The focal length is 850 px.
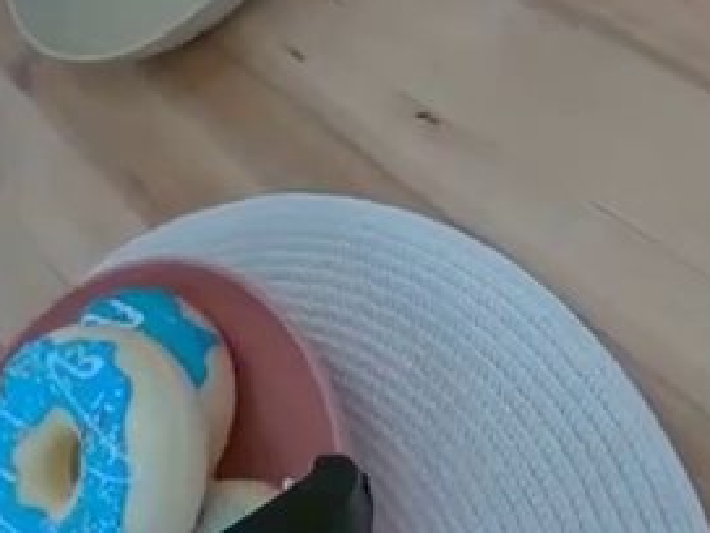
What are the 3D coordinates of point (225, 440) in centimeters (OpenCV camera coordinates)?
(-4.2, 5.8, 28.6)

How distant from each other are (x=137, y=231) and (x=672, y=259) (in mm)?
231

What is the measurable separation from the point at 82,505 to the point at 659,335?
0.553ft

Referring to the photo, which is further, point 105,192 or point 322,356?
point 105,192

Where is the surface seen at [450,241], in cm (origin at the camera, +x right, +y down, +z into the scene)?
(3.2, -0.8, 28.2)

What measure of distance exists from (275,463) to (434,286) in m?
0.077

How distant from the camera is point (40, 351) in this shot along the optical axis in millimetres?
269

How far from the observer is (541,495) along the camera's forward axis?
0.234 meters

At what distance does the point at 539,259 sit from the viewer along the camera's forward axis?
0.263m

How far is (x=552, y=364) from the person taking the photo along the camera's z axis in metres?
0.246

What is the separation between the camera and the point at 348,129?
328 millimetres

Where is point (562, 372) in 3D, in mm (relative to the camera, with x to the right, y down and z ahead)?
(61, 31, 243)

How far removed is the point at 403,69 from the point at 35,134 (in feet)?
0.688

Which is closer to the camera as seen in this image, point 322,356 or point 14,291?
point 322,356

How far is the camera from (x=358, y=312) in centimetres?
29.3

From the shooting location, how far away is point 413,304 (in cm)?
28.2

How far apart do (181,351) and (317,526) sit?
0.680ft

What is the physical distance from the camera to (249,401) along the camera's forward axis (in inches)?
11.37

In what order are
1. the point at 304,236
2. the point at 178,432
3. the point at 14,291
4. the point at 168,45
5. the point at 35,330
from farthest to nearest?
the point at 14,291 > the point at 168,45 > the point at 35,330 > the point at 304,236 > the point at 178,432

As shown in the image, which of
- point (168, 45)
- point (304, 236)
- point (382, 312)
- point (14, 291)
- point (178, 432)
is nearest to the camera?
point (178, 432)

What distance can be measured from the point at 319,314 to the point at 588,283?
3.87 inches

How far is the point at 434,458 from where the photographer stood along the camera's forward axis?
0.258 meters

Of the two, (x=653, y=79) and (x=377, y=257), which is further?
(x=377, y=257)
